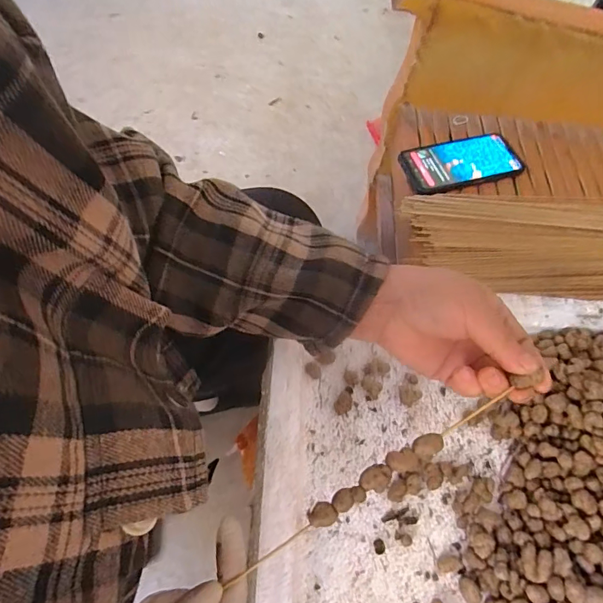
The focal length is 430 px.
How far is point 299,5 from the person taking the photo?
57.46 inches

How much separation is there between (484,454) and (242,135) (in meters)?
0.908

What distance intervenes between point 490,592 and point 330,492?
14.2cm

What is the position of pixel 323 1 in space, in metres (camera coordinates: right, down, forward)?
(0.074, -1.033, 1.488)

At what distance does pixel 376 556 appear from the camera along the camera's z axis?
348mm

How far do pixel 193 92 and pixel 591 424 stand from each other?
1.151 metres

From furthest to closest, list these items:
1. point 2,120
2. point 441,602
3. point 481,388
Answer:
1. point 441,602
2. point 481,388
3. point 2,120

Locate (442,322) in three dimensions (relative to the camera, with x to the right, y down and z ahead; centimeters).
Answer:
(8.9, 1.3, 27.1)

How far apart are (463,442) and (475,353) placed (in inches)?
5.47

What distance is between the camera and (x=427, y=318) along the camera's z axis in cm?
27.4

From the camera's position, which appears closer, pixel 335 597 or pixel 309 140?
pixel 335 597

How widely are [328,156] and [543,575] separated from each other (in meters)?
0.974

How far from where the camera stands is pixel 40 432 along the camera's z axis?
5.28 inches

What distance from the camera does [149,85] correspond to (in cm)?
114.8

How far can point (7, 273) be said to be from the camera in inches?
5.81

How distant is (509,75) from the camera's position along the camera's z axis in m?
0.662

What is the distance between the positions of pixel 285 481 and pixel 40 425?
9.58 inches

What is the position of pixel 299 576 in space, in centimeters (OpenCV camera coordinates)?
(-0.1, 21.5, 33.7)

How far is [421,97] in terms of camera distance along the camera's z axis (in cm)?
73.1

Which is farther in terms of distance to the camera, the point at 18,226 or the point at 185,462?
the point at 185,462

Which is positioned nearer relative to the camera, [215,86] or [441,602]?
[441,602]

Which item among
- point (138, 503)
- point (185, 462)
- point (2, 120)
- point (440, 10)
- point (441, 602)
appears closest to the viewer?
point (2, 120)

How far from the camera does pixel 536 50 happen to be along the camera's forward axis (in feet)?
1.993
